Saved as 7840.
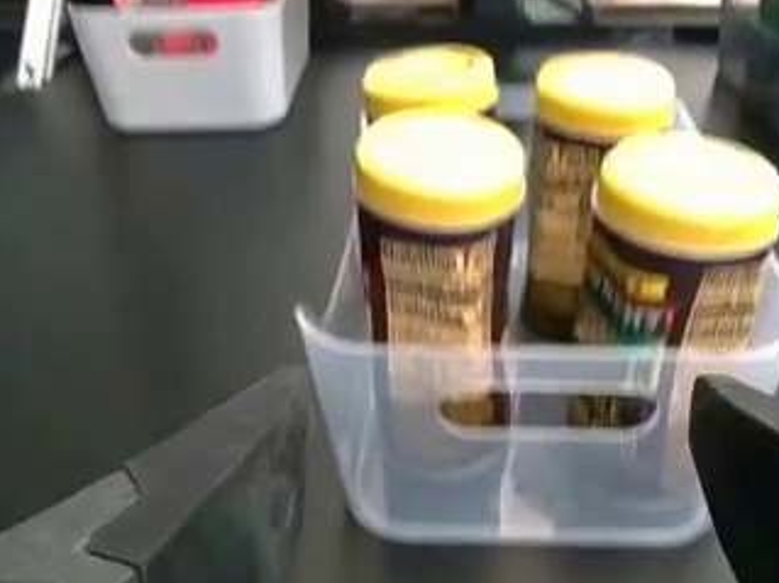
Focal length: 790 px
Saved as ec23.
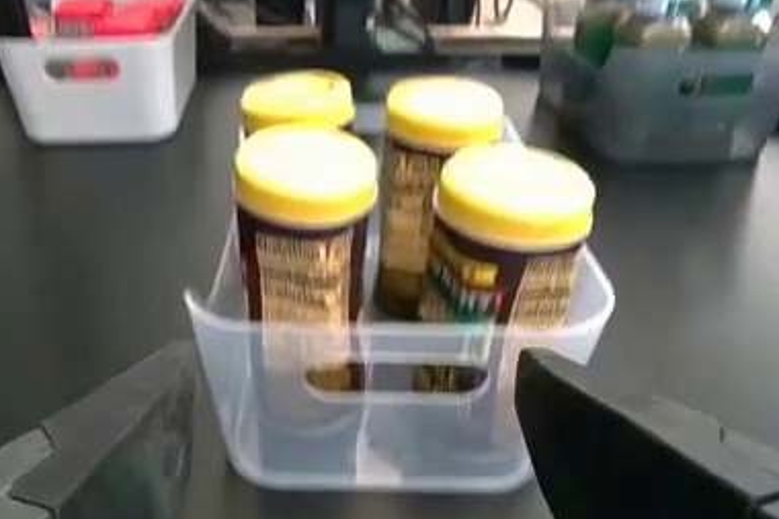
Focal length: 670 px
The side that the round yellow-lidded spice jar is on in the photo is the right.
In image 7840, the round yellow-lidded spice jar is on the right.
